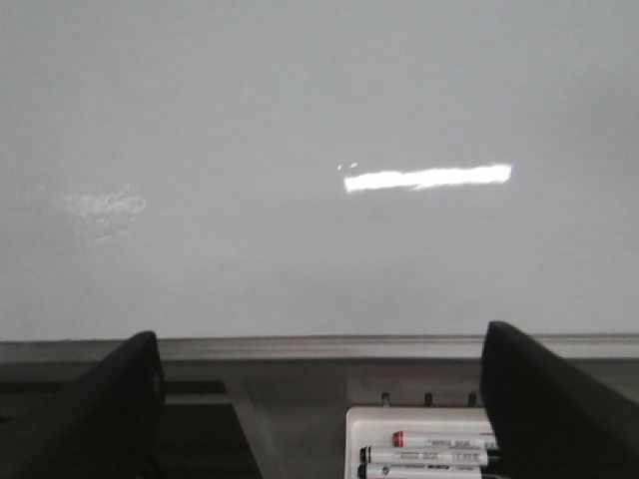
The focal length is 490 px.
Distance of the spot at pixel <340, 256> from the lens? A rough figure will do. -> Around 14 inches.
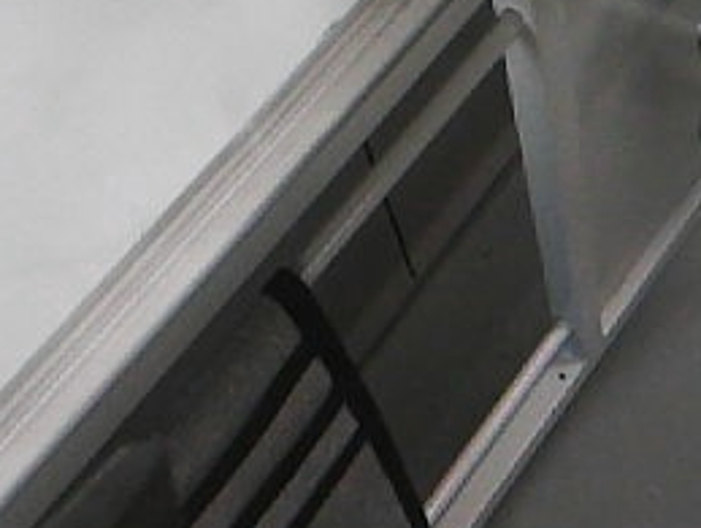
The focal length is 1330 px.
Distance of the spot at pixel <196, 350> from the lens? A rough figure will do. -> Around 17 inches.
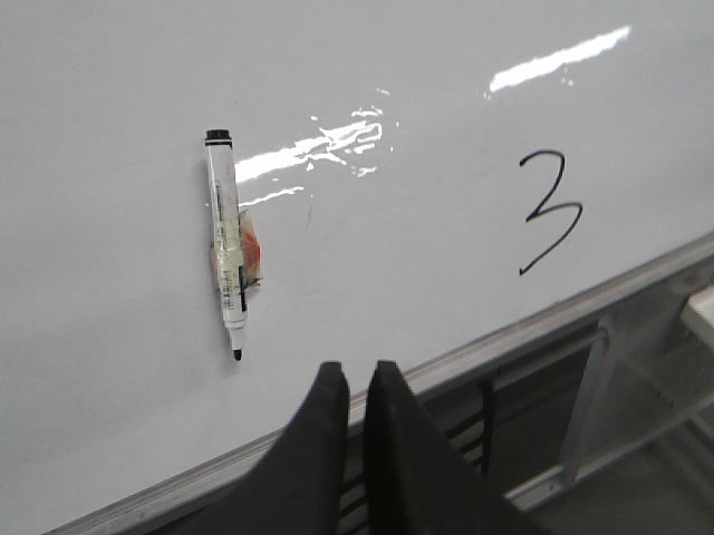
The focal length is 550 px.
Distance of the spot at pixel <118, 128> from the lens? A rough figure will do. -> Around 13 inches.
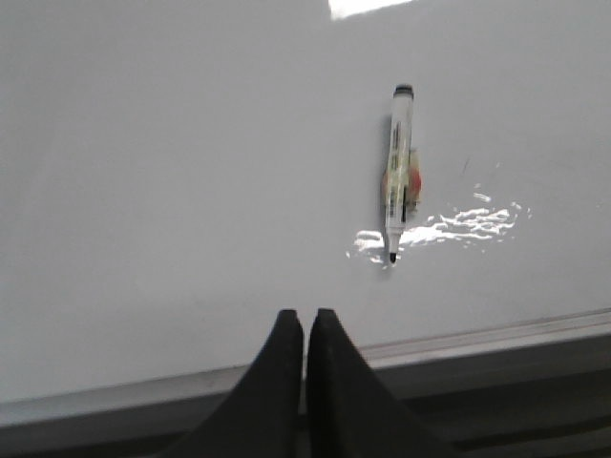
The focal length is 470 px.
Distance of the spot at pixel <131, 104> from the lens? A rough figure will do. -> Around 15 inches.
